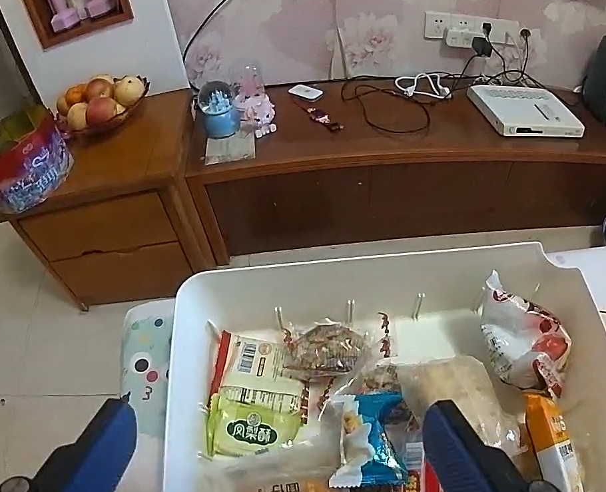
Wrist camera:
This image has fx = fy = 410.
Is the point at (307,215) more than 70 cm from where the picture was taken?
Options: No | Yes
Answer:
Yes
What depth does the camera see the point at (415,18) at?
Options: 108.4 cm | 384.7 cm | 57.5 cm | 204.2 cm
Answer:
108.4 cm
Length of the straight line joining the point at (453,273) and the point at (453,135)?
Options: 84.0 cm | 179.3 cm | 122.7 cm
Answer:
84.0 cm
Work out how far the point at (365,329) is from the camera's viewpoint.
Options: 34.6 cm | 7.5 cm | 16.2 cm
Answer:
34.6 cm
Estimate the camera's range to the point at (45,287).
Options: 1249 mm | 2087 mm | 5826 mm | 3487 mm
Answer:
1249 mm
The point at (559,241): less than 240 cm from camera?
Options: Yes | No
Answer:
Yes
